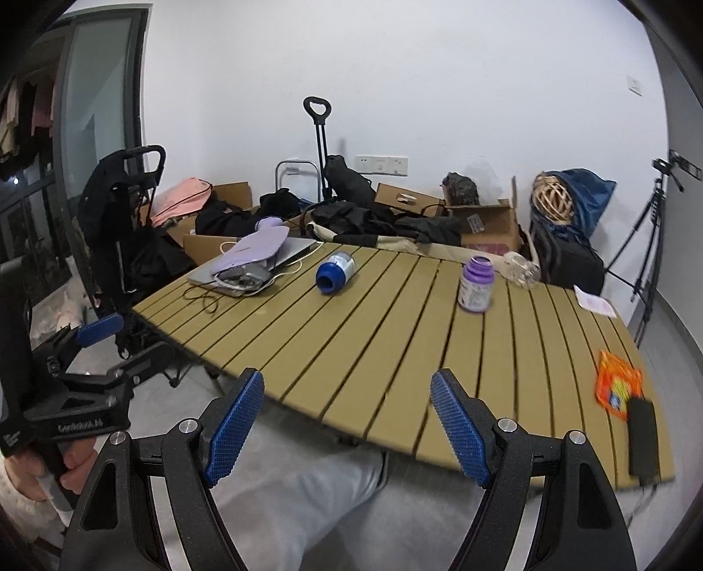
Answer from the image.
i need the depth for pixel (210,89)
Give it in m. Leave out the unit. 1.228
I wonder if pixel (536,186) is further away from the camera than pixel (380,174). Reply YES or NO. NO.
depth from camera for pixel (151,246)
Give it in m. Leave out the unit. 0.898
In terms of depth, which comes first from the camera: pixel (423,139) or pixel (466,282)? pixel (466,282)
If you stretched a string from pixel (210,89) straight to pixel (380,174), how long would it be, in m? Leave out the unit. 1.347
